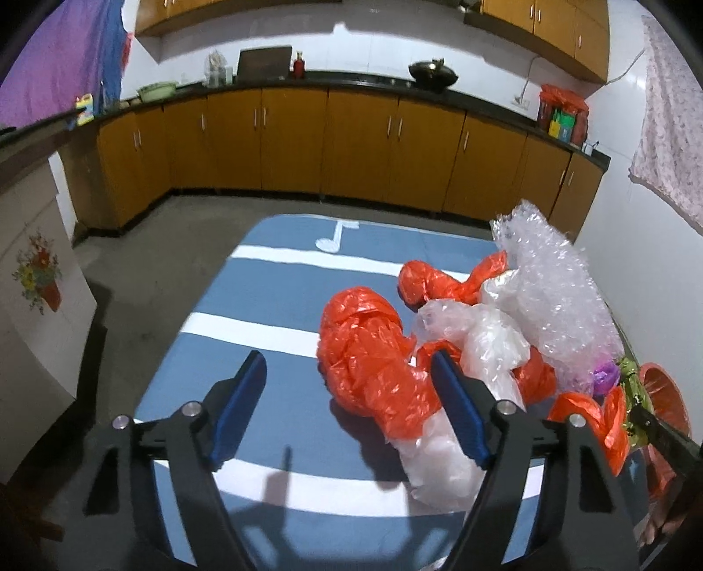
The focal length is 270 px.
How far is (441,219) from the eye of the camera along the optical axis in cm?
163.2

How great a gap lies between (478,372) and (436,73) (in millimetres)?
1662

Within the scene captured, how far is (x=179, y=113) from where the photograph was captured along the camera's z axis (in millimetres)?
1197

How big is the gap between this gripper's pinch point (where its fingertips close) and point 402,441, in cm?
5.9

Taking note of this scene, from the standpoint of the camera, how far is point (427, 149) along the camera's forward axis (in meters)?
1.320

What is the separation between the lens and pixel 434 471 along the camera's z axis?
0.121 meters

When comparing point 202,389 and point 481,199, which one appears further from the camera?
point 481,199

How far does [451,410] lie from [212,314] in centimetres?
24.6

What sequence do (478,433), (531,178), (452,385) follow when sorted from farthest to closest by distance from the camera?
(531,178)
(452,385)
(478,433)

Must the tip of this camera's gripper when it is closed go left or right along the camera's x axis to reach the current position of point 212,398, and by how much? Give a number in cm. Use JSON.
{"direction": "left", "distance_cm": 4.5}

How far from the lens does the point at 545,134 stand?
1100 mm

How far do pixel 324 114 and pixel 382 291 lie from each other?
4.400ft

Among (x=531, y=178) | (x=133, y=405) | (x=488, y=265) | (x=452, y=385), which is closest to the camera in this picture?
(x=452, y=385)

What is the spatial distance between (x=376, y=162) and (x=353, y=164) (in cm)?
13.0

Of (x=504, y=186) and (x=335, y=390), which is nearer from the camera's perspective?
(x=335, y=390)

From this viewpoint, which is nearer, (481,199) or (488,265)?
(488,265)

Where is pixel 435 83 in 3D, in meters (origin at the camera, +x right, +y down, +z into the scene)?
(0.509, -1.221, 1.219)

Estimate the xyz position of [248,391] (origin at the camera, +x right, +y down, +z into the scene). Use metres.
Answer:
(-0.037, 0.038, 0.089)

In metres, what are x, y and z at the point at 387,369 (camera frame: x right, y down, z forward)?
(0.021, 0.045, 0.144)

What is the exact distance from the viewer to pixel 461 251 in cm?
39.5

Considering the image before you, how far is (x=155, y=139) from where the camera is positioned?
1211 mm

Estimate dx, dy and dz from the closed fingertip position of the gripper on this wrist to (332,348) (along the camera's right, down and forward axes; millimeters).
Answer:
(-12, 7, 50)

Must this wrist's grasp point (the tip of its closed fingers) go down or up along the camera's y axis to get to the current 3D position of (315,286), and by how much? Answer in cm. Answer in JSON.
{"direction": "up", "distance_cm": 3.5}

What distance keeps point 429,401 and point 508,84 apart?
227.8 centimetres

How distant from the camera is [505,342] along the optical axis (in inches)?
5.88

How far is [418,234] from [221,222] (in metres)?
1.295

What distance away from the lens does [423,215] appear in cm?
164.0
